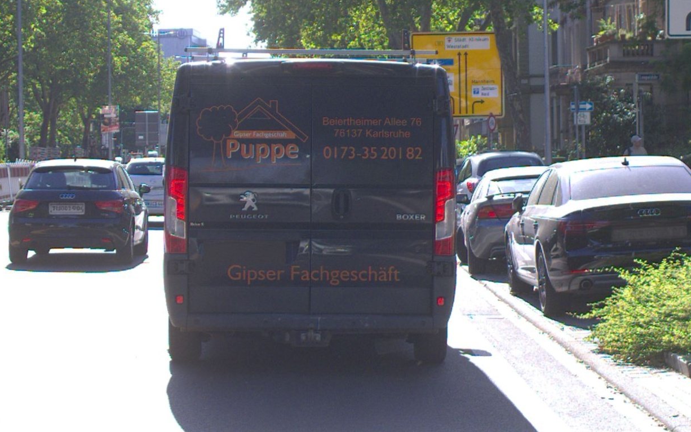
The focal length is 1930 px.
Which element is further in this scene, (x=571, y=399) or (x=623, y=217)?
(x=623, y=217)

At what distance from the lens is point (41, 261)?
26.6 meters

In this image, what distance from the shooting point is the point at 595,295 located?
705 inches

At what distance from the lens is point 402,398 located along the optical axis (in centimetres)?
1236

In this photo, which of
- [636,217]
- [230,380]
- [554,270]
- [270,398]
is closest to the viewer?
[270,398]

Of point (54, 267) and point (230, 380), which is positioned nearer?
point (230, 380)

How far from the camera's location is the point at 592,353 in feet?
49.0

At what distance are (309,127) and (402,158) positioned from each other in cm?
65

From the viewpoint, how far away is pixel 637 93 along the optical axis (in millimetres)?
69122

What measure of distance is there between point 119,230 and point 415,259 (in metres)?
13.2

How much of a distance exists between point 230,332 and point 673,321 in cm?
338

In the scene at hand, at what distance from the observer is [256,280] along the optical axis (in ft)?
42.0

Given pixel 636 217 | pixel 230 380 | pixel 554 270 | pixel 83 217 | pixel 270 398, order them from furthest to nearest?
pixel 83 217 > pixel 554 270 > pixel 636 217 > pixel 230 380 > pixel 270 398

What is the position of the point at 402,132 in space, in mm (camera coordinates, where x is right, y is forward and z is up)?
(380, 12868, 552)

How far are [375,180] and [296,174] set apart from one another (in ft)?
1.74

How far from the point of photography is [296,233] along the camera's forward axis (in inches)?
504

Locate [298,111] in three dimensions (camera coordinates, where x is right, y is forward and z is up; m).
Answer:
(-0.31, 12.82, 0.69)

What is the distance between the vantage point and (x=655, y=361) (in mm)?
13709

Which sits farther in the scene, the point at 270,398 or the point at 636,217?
the point at 636,217

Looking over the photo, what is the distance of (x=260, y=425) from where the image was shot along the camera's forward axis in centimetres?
1102

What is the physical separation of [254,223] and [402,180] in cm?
102

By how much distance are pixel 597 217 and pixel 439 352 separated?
4171 mm

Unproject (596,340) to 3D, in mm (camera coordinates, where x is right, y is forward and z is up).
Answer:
(2058, 15891, -1017)
